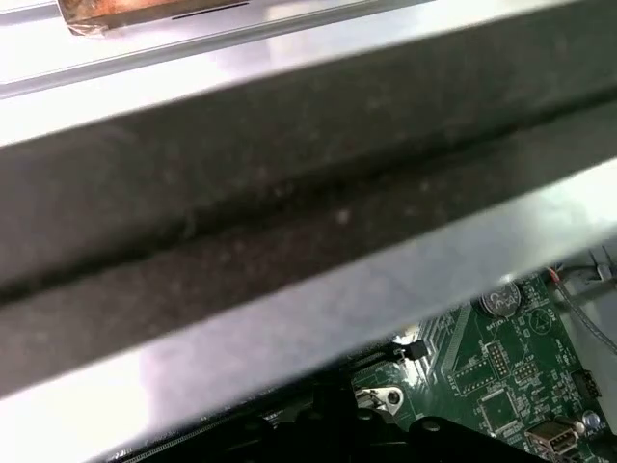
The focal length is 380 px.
Q1. Where along the depth axis is pixel x=372, y=39, counting from the camera?
A1. 8.7 inches, roughly.

Q2. depth of pixel x=256, y=66
A2. It's 8.3 inches away.

Q3. Which sits further from the lens, pixel x=17, y=114 or pixel x=360, y=39?
A3. Pixel x=360, y=39 is deeper.

Q4. Pixel x=372, y=39 from pixel x=360, y=39, distance?
A4. 0.3 inches or so.

Q5. So how far away from us is pixel x=40, y=33 in this picture?
A5. 7.7 inches from the camera.

Q6. Depth to pixel x=300, y=55, please.
A6. 8.4 inches.

Q7. Could you estimate how far pixel x=57, y=27 is from the camera?
A7. Somewhere near 7.8 inches.

Q8. dist pixel x=57, y=27 to pixel x=17, y=114?
A8. Estimated: 2.0 inches.

